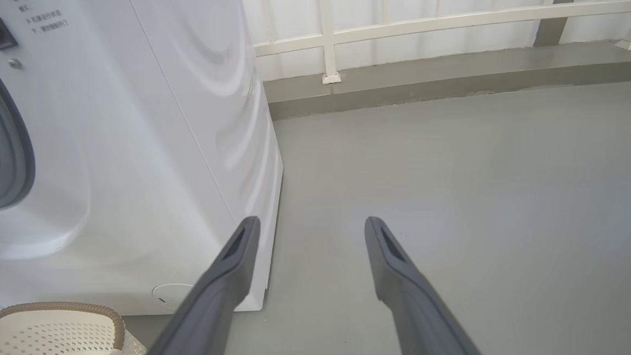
What is the direct line distance between the spot at pixel [434, 227] and the spot at pixel [517, 92]? In centimeters, please. Format: JSON Answer: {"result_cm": 68.0}
How far off is the spot at pixel [476, 213] from whoever took this picture? In centimeters, please. Format: JSON Answer: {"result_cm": 54.0}
Can you tell how far the spot at pixel [517, 92] is from the camera? In centimeters, please. Format: JSON Answer: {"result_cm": 88.7}
Camera distance of the spot at pixel [93, 334]? In centimeters, please. Format: JSON Answer: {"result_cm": 37.9}
In this image, is the spot at pixel [543, 266] over 88 centimetres away from the camera? Format: JSON Answer: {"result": false}
